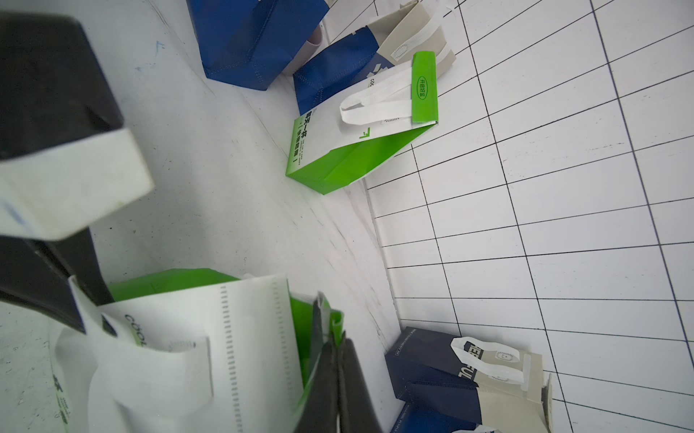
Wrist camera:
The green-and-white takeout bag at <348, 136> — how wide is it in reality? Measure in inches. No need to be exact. about 5in
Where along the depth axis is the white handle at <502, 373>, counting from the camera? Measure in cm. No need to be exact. about 42cm
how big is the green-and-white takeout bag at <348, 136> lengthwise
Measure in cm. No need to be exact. about 27cm
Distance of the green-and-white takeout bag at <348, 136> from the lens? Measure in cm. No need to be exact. about 36cm
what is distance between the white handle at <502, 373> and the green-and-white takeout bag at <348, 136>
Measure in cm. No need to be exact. about 46cm
